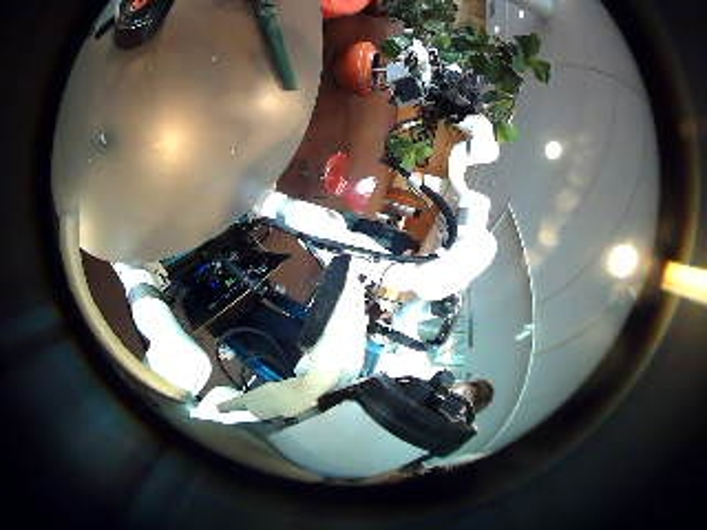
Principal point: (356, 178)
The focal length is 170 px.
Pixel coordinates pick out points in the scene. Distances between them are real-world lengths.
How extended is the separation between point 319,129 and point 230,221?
5.663 feet

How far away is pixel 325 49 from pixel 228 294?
84.78 inches

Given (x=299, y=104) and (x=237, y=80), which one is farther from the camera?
(x=299, y=104)

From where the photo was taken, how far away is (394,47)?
2.980ft

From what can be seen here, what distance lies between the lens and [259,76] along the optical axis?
0.33m

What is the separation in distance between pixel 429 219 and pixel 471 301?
5745 millimetres

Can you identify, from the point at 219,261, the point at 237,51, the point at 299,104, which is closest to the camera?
the point at 237,51

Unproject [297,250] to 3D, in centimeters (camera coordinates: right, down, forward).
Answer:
(-79.6, 95.3, 207.9)

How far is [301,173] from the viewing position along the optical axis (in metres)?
1.82

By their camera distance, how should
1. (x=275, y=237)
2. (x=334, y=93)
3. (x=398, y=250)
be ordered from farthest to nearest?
(x=398, y=250)
(x=334, y=93)
(x=275, y=237)

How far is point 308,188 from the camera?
6.608 feet

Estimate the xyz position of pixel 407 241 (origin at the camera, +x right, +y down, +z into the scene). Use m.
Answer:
(0.828, 0.999, 2.543)

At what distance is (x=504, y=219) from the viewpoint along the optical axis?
86.44 inches

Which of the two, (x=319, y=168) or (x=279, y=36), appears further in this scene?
(x=319, y=168)

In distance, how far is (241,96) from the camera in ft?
1.02

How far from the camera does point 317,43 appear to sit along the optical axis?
0.47 metres

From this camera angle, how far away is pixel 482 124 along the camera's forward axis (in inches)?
14.13

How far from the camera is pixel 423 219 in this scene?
7.80m

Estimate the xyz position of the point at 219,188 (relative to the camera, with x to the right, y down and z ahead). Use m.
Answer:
(-0.315, 0.020, 0.317)

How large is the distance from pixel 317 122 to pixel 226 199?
1.67 meters

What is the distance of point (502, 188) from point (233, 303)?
149.69 inches

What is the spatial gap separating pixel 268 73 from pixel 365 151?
346.9 cm

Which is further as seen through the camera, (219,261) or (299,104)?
(299,104)
